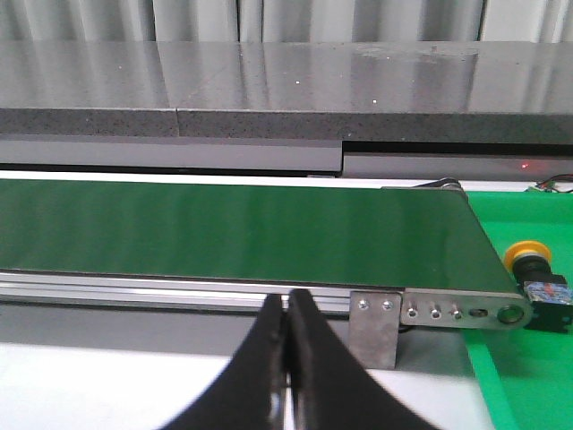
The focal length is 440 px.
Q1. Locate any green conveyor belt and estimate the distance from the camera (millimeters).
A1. (x=234, y=233), 353 millimeters

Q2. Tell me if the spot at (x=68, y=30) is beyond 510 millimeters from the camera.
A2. yes

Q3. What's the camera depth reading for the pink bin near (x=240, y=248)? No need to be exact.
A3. I can't find the pink bin in this picture.

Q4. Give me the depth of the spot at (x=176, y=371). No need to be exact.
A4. about 323 millimeters

